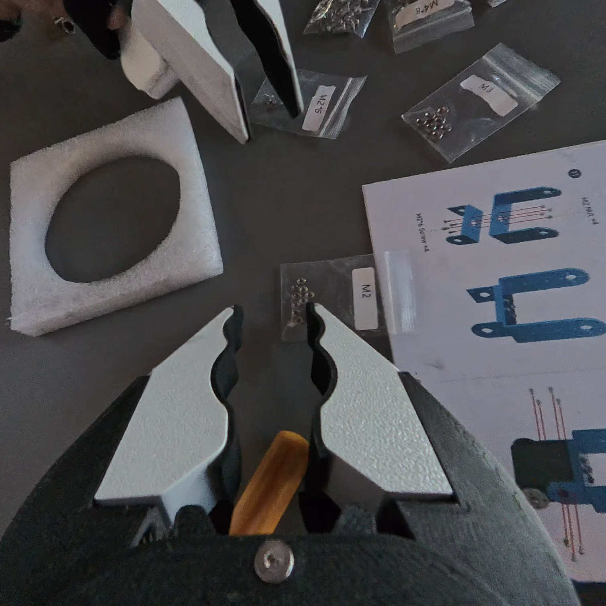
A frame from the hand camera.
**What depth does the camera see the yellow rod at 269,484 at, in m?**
0.118

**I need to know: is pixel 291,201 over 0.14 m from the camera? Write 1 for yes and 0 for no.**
1

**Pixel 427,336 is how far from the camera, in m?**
0.144

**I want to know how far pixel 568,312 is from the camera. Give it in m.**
0.141

